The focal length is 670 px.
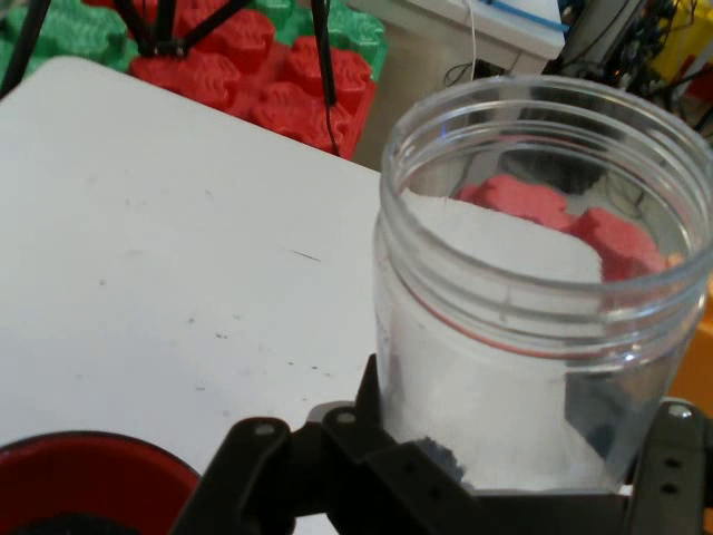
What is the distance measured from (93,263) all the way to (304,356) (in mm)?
170

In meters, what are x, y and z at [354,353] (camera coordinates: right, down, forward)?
(-0.002, 0.067, 0.519)

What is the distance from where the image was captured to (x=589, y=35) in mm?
1783

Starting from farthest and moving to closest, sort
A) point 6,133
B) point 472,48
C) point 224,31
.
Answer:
point 472,48
point 224,31
point 6,133

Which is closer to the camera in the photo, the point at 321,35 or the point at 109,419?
the point at 109,419

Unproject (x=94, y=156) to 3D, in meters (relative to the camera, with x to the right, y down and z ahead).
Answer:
(-0.225, -0.095, 0.582)

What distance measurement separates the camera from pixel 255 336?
50.1cm

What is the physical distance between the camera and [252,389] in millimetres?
467

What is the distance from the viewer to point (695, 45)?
241.7 cm

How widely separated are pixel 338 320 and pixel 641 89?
1.817 meters

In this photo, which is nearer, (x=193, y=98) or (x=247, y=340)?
(x=247, y=340)

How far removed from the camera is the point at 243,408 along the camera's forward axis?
45.4 cm

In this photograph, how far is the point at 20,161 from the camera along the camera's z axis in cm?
55.0

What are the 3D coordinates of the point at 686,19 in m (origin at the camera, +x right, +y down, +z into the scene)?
(1.143, -0.860, 2.354)

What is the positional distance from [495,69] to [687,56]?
102.7 centimetres

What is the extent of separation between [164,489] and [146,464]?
0.65 inches

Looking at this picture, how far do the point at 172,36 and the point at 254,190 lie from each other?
30.4 cm

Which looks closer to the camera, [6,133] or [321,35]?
[6,133]

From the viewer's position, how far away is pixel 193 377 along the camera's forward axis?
45.9 centimetres

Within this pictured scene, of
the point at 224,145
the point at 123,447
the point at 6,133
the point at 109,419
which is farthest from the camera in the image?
the point at 224,145

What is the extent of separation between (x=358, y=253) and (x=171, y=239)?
0.532 ft

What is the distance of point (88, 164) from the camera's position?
573 mm

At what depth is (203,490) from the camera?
111mm
